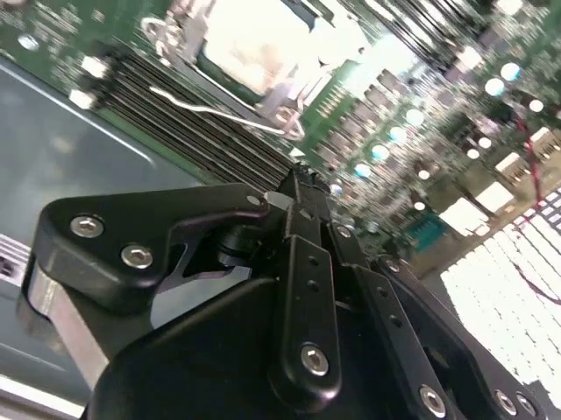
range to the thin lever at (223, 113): 20.0 centimetres
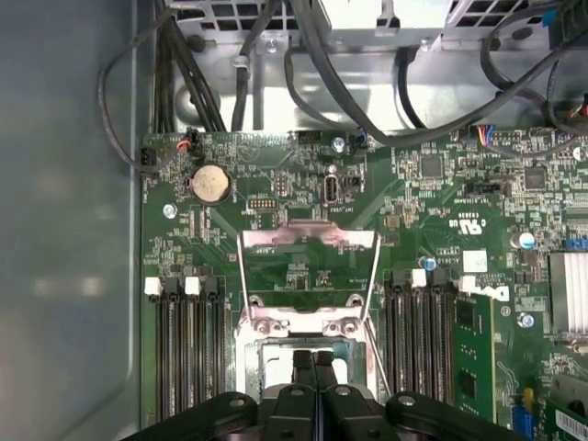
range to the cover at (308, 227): 19.9 centimetres
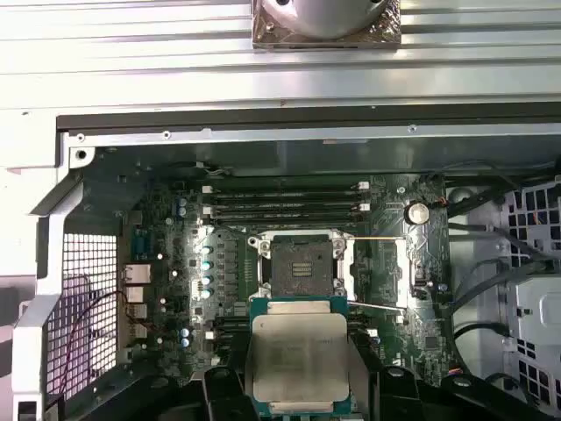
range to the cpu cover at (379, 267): 33.4 centimetres
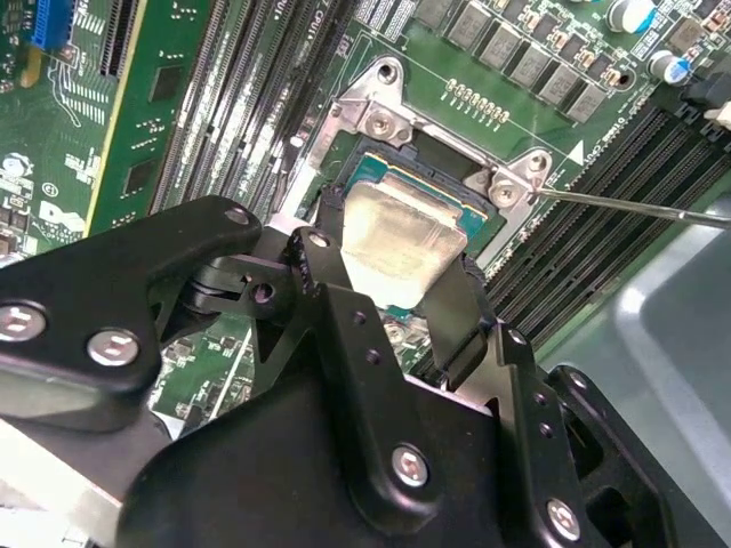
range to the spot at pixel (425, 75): 13.0 centimetres
